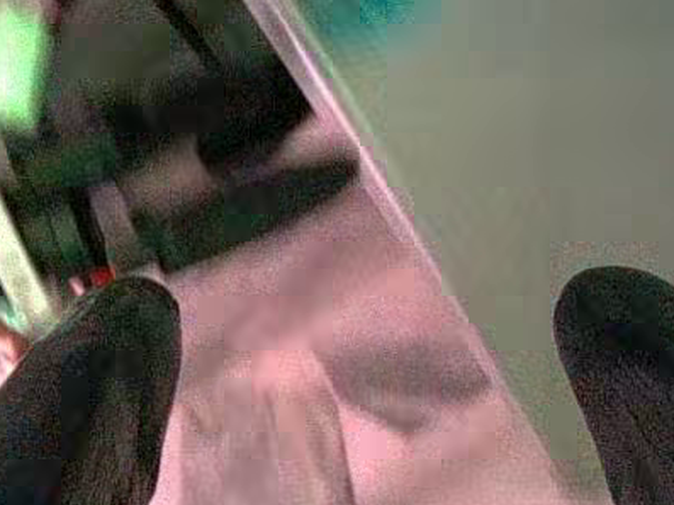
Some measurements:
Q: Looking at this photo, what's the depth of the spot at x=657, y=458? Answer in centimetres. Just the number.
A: 7.5
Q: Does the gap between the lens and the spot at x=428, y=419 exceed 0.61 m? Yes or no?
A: Yes
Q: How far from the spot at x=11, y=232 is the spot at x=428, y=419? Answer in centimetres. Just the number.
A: 80.1
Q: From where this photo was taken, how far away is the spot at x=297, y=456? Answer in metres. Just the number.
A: 0.972
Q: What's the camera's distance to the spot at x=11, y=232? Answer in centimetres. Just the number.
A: 18.7
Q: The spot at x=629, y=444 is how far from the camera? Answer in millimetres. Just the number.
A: 83
